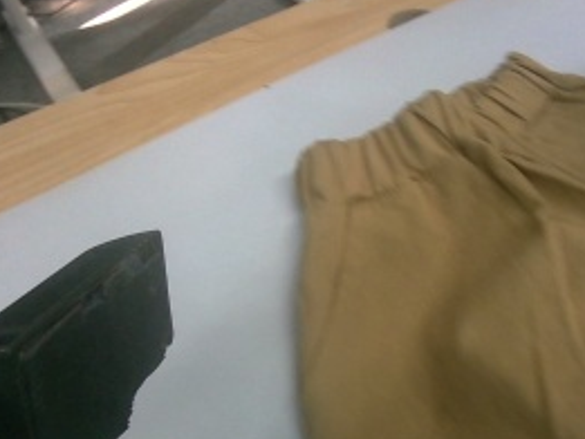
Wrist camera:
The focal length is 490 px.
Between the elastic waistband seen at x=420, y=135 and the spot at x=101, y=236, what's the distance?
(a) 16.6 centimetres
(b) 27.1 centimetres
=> a
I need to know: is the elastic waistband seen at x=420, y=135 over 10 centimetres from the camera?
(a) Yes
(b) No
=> a
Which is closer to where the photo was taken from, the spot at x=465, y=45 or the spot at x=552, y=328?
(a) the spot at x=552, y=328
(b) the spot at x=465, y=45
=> a
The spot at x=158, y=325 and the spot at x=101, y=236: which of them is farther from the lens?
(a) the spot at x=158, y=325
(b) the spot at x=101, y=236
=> b
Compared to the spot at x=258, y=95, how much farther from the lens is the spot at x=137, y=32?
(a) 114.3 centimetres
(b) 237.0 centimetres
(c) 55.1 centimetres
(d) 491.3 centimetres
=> a
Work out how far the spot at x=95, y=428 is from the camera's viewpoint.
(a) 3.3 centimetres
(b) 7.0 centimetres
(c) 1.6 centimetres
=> b
